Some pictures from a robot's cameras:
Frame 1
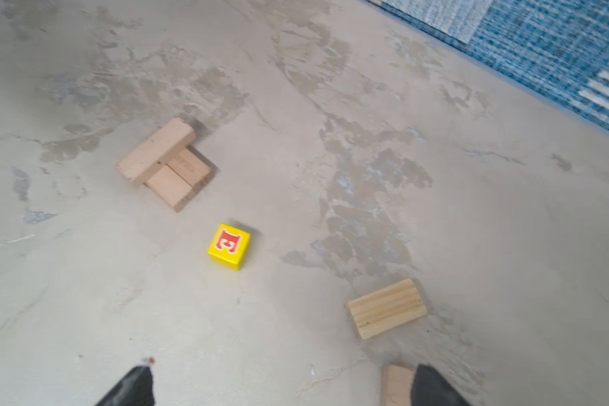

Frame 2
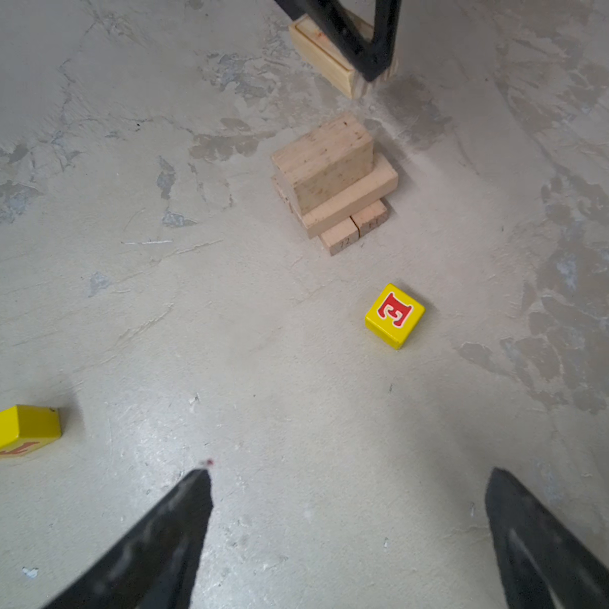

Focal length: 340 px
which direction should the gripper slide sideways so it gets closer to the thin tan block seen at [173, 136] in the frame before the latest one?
Left.
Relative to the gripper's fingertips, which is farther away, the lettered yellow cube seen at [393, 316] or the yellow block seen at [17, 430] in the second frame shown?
The yellow block.
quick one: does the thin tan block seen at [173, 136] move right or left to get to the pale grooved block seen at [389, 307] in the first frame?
Right.
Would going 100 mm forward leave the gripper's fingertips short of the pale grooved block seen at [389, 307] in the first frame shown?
Yes.
